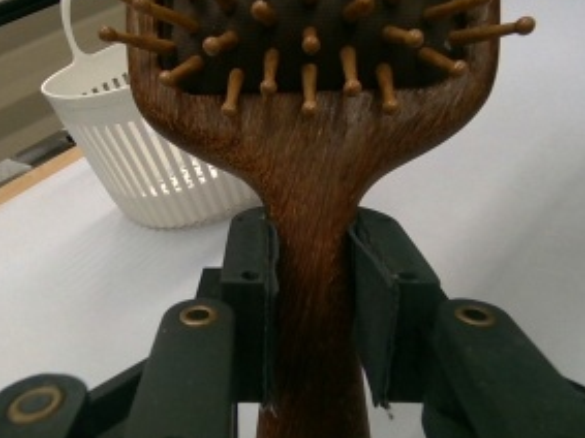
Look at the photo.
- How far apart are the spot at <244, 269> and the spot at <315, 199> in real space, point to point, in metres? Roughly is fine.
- Close to 0.02 metres.
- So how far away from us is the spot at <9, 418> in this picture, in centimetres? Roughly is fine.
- 5 centimetres, roughly.
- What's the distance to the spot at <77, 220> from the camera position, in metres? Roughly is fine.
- Roughly 0.33 metres from the viewpoint.
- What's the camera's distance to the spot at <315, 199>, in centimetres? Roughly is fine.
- Looks like 9 centimetres.
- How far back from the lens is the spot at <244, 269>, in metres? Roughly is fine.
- That's 0.07 metres.
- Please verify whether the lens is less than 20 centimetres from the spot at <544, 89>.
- No
